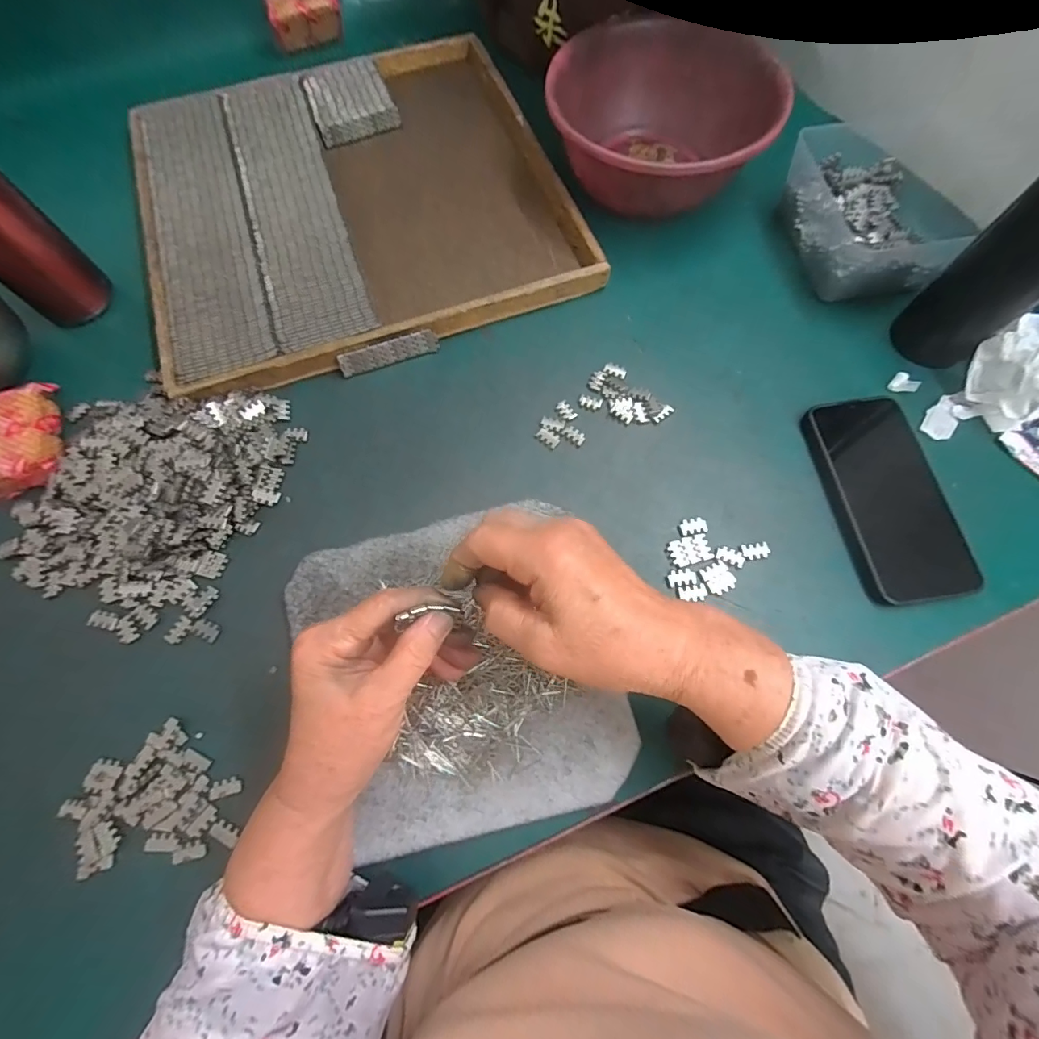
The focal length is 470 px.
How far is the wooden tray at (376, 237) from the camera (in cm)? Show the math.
Edges: (153, 337), (595, 236)
Physical span across the line of sight ≈ 45.5 cm
Apparent span = √((595 − 153)² + (337 − 236)²) = 453 px
Depth = focal length × physical span / apparent span = 470 × 45.5 / 453 = 47.2 cm
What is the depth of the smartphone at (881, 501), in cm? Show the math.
Edges: (845, 401), (932, 602)
Physical span across the line of sight ≈ 16.7 cm
Apparent span = √((932 − 845)² + (602 − 401)²) = 219 px
Depth = focal length × physical span / apparent span = 470 × 16.7 / 219 = 35.8 cm
